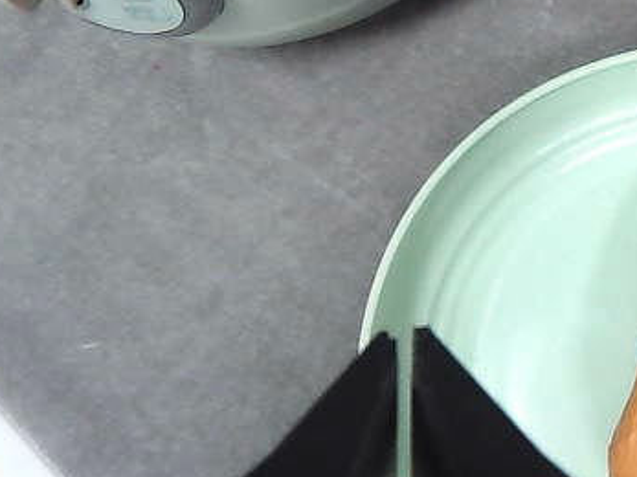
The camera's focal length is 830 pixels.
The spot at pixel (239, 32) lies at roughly 29.6 cm from the camera.
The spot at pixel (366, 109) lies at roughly 31.5 cm from the camera.
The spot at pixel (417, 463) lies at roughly 10.5 cm from the camera.
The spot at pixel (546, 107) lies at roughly 25.7 cm from the camera.
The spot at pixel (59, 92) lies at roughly 38.4 cm from the camera.
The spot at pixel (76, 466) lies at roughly 33.0 cm from the camera.
